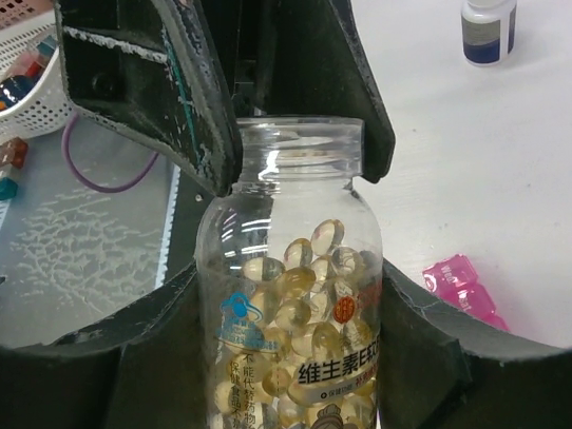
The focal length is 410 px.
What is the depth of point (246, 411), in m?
0.10
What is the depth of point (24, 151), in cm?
72.1
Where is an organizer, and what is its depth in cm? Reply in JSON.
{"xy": [42, 113], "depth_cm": 67.0}
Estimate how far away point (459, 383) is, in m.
0.06
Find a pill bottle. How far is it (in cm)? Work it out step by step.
Pixel: (489, 10)
Edges: (461, 16), (515, 16)
Size in pixels = 515 - 461 = 54 px
True size ≈ 5.0 cm
Distance from the camera = focal length * true size / size in pixels = 410 * 5.0 / 54 = 38.0 cm
